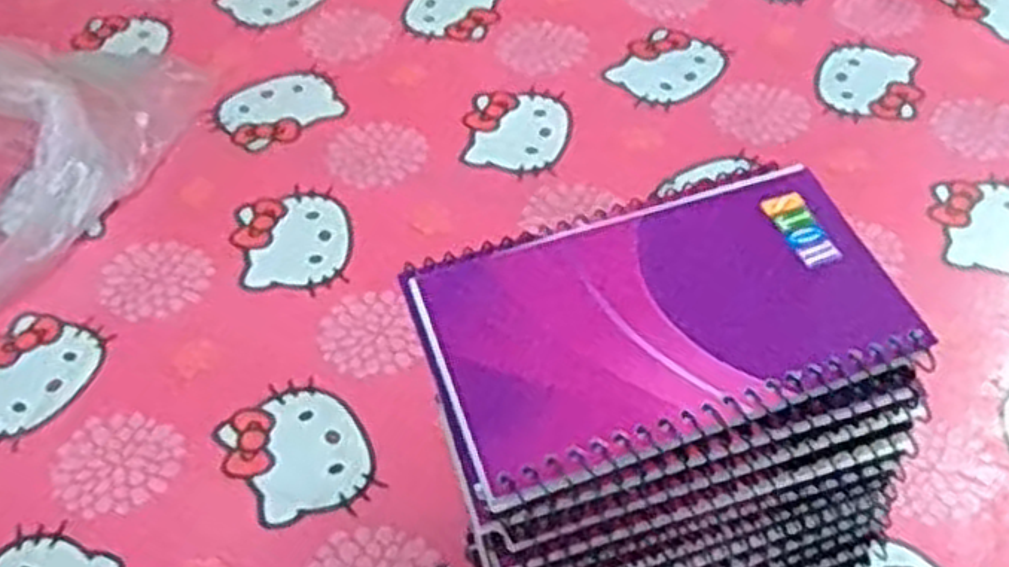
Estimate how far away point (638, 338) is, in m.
0.31
